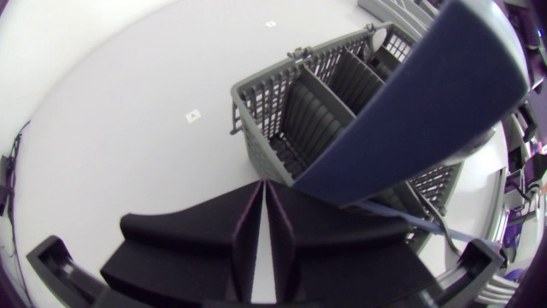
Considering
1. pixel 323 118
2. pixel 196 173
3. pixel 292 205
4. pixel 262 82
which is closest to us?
pixel 292 205

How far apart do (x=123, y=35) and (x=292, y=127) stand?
18.31 inches

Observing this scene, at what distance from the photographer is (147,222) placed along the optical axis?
4.0 cm

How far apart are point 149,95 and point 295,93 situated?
22.6cm

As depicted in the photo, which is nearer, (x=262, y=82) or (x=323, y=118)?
(x=262, y=82)

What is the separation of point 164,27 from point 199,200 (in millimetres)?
362

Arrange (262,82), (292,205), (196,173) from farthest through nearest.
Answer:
(196,173)
(262,82)
(292,205)

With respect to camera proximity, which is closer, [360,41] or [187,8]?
[360,41]

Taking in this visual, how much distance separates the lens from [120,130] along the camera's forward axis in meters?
0.224

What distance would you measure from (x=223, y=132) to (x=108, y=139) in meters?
0.181

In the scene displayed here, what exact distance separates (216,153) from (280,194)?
0.151 m

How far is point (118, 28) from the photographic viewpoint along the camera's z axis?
327mm

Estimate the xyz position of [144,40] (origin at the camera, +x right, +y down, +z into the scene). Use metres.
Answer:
(-0.251, -0.206, 0.308)

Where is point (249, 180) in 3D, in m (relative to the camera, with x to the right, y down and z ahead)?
(-0.018, 0.044, 0.206)

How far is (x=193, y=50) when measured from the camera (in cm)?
28.8

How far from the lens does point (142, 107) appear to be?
24.0 cm

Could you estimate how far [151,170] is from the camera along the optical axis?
0.204 m

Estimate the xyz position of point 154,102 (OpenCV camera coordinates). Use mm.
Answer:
(-161, -54, 244)

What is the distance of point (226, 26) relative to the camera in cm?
31.7

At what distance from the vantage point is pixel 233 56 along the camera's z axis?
0.282 meters

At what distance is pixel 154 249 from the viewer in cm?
3.7

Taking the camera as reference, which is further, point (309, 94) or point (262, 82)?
point (309, 94)
